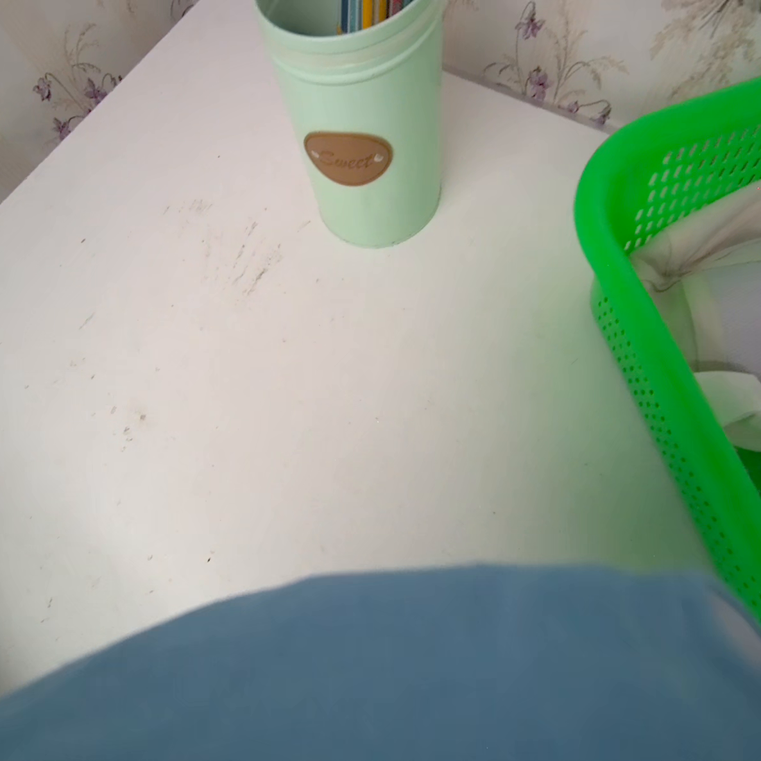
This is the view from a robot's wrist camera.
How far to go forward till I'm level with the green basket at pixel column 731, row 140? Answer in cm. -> approx. 21.7 centimeters
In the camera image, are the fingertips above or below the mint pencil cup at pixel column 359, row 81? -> below
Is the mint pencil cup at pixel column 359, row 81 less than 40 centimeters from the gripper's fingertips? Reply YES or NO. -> YES
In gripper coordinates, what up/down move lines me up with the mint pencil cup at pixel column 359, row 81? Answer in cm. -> up by 11.9 centimeters
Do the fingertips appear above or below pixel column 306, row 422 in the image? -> below
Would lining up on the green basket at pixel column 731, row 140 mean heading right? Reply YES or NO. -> YES
